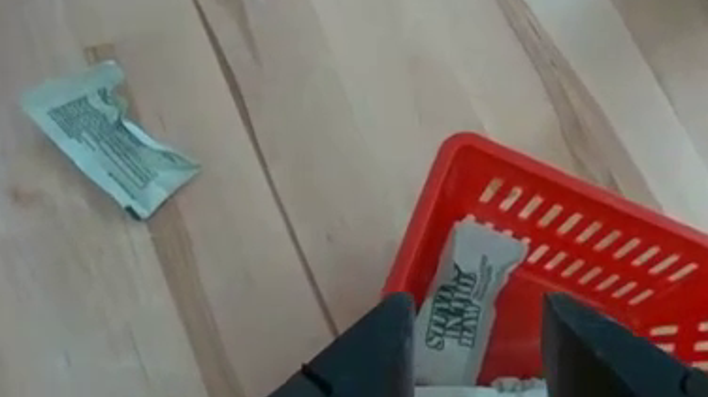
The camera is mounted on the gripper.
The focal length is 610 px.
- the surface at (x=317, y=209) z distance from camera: 22 centimeters
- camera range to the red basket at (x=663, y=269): 19 centimeters
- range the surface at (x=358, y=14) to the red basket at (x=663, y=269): 15 centimeters
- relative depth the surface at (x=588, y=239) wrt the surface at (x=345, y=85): -5 centimeters
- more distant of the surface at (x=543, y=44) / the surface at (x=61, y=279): the surface at (x=543, y=44)
